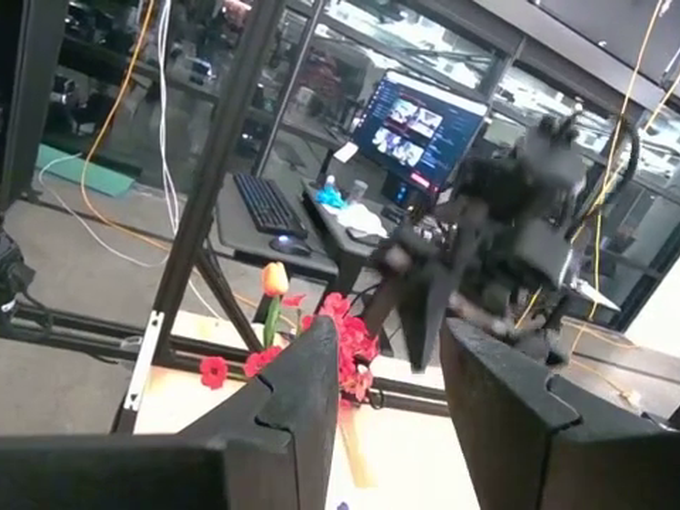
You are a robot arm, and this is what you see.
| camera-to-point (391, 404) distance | 985mm |
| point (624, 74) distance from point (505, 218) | 4263mm |
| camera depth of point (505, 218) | 380mm |
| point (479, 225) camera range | 385mm |
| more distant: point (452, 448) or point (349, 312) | point (452, 448) |
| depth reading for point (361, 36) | 3541mm |
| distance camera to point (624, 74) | 3706mm |
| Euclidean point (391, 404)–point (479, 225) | 693mm |
